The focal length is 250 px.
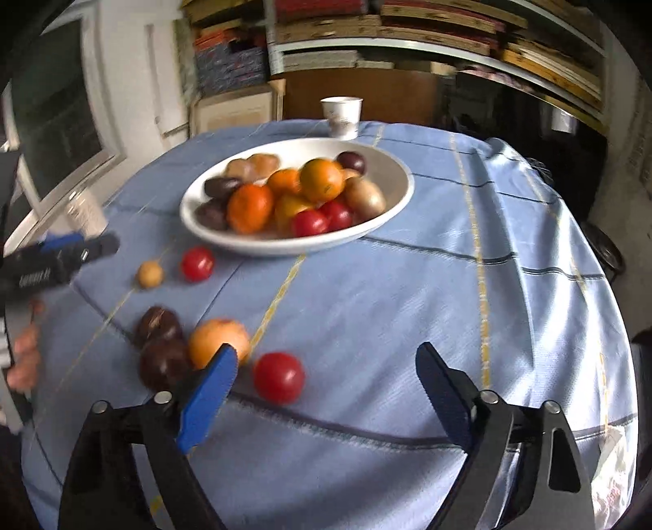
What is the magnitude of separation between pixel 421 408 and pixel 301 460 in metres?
0.08

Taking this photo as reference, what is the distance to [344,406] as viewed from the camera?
0.439 feet

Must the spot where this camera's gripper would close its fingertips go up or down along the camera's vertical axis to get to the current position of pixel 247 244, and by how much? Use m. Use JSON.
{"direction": "up", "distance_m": 0.062}

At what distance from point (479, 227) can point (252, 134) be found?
1.787 ft

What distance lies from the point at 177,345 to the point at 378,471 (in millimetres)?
140

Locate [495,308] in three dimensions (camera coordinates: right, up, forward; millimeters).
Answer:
(133, -24, 167)

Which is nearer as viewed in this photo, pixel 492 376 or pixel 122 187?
pixel 492 376

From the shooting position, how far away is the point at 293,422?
5.03 inches

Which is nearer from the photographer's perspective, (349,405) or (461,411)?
(461,411)

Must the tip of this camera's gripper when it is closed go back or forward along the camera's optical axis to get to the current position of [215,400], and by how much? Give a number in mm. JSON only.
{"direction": "back", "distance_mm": 47}

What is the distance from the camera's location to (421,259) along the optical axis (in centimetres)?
21.0

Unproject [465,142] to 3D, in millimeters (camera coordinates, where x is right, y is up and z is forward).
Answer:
(306, 304, 439)

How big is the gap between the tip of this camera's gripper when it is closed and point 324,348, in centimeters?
3.3

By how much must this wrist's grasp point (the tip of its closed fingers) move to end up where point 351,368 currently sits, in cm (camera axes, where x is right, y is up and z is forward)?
(1.3, -2.0, 2.1)

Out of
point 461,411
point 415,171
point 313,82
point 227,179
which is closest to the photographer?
point 461,411

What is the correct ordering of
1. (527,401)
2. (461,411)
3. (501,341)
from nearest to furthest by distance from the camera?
(461,411), (527,401), (501,341)

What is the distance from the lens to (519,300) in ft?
0.53

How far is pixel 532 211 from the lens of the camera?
256 mm

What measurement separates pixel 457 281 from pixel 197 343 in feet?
0.65

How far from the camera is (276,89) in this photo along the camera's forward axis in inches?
40.53

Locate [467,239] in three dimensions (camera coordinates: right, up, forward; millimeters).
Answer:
(143, 40, 226)

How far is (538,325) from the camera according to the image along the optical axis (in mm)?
147

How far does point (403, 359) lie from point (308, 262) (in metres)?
0.11

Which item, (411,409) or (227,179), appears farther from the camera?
(227,179)

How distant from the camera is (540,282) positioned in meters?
0.18

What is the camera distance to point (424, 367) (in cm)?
9.5

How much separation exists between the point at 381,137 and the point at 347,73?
87.9cm
